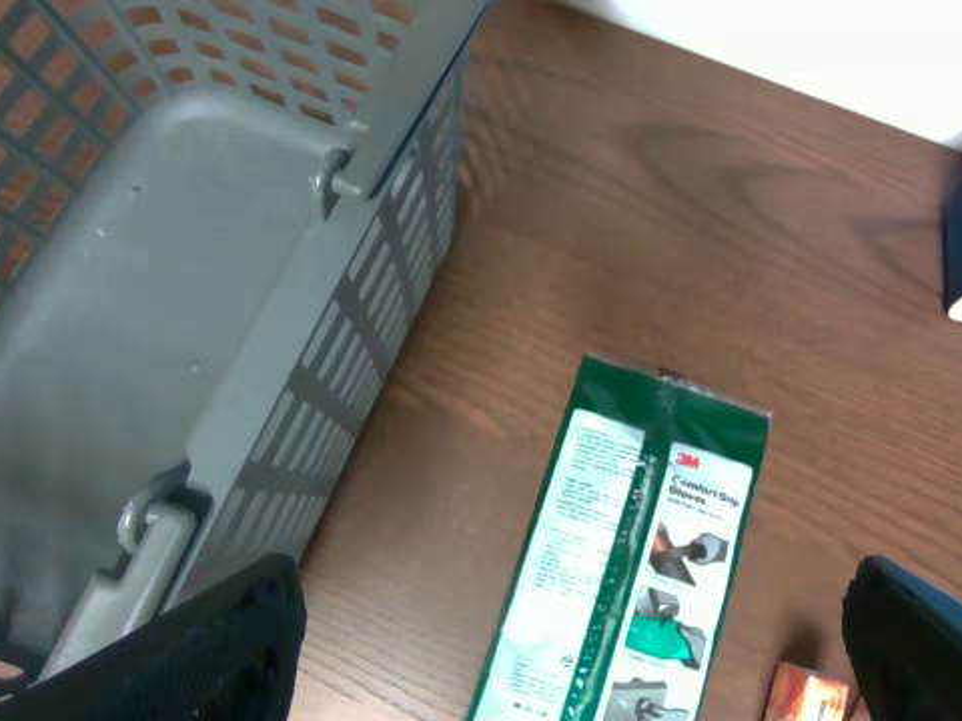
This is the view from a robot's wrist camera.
How far do I need to slide sideways to line up with the green packet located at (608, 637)?
A: left 24 mm
B: right 24 mm
B
Would the hand remain short of the green packet following a 310 mm forward move along its axis?
A: Yes
B: No
B
Vertically, in the tool's frame, how far is it from the tool tip's line to the green packet?
A: up 260 mm
B: down 260 mm
B
